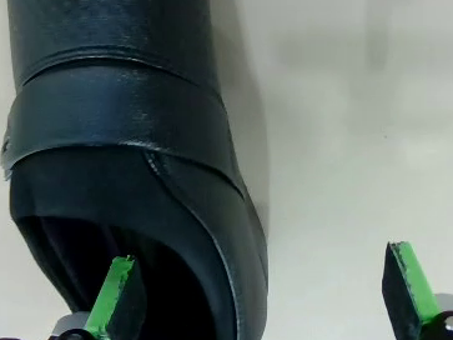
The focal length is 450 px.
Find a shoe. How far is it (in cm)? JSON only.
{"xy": [109, 30], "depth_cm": 12.0}
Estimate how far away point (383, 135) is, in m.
0.194
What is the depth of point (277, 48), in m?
0.188
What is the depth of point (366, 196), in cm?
20.5
